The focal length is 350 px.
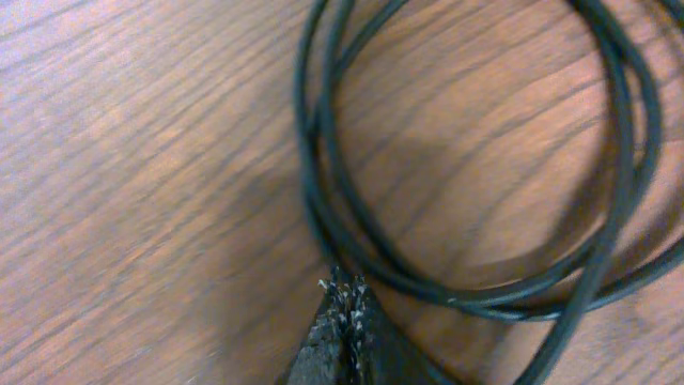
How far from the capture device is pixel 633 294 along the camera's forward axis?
0.099m

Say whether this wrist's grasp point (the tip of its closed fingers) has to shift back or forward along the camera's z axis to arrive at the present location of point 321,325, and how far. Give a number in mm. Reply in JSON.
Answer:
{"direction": "back", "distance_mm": 19}

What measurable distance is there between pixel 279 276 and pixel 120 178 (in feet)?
0.227

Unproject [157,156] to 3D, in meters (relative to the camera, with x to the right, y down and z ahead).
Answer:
(-0.065, -0.012, 0.124)

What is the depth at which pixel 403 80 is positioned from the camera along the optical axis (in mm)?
123

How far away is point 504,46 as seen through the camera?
0.402 feet

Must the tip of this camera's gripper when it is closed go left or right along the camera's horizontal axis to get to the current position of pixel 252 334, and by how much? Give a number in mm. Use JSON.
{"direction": "left", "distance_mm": 26}

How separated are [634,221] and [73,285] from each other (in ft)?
0.592

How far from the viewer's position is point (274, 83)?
12.7cm

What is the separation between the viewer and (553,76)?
11.8 centimetres

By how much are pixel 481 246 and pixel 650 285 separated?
0.048m

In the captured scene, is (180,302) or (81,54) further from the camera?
(81,54)

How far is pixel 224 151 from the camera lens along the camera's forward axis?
122 millimetres

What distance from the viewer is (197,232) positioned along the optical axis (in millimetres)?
116

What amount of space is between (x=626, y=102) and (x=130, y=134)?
0.561 ft

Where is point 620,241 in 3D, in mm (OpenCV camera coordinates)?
(84, 15, 102)

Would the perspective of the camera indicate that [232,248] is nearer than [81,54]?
Yes

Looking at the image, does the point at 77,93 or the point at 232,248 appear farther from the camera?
the point at 77,93

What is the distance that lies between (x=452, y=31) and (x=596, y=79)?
51mm

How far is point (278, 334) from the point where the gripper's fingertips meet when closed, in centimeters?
2.3

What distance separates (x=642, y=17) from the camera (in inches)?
4.72

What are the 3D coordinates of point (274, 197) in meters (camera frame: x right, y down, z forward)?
(-0.022, 0.002, 0.116)

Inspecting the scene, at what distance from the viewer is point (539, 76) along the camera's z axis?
0.119m

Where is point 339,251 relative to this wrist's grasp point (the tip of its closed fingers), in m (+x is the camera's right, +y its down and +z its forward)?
(0.000, -0.016, 0.014)

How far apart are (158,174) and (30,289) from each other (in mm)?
57
